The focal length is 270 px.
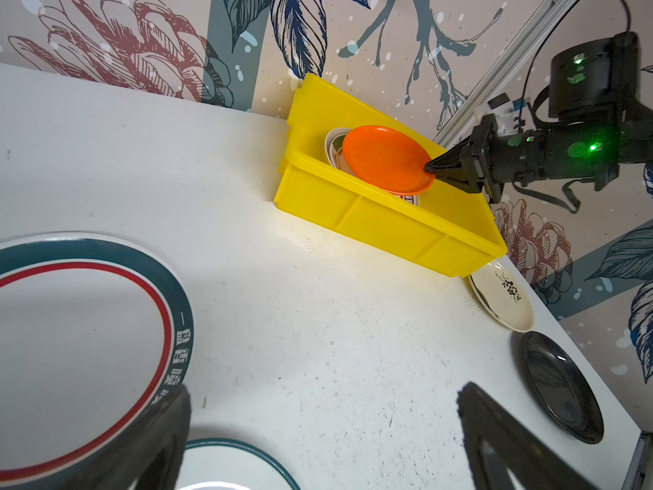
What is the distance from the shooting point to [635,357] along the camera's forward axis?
539 mm

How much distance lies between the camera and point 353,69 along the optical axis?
1.790 feet

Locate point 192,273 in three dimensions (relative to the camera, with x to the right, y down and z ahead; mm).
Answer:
(-140, 28, 287)

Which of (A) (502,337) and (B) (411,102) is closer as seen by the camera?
(A) (502,337)

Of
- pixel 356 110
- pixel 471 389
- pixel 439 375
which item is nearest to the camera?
pixel 471 389

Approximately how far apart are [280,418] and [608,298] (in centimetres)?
68.2

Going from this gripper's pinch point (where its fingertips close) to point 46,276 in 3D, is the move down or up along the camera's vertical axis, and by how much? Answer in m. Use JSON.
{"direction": "up", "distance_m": 0.025}

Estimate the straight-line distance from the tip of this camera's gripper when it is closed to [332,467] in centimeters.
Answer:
20.5

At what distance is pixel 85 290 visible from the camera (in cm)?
23.2

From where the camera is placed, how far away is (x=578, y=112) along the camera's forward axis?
29.1cm

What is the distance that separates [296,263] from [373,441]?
19.7 centimetres

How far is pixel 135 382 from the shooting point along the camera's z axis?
21.5 centimetres

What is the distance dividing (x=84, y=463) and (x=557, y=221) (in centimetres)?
81.7

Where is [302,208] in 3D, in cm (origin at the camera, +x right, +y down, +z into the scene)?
(-3.4, -4.8, 38.5)

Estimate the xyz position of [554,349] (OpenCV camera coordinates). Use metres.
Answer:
(0.392, 0.168, 0.482)

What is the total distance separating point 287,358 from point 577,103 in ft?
1.280

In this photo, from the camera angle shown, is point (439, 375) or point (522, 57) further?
point (522, 57)

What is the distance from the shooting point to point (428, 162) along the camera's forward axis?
1.435 feet

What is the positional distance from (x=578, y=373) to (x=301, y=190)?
1.782 feet

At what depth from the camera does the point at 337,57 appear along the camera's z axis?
51.4 centimetres

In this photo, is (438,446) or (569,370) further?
(569,370)

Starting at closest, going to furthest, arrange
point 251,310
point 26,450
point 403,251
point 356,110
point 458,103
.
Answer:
point 26,450 < point 251,310 < point 403,251 < point 356,110 < point 458,103

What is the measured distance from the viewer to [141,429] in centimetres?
7.3

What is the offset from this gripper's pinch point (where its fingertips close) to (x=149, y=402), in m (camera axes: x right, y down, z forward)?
(-0.131, 0.062, 0.113)

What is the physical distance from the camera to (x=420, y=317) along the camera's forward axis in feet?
1.323

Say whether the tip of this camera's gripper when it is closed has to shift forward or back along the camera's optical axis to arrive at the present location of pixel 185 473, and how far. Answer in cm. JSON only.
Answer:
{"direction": "forward", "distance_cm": 10.0}

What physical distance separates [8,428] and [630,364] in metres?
0.881
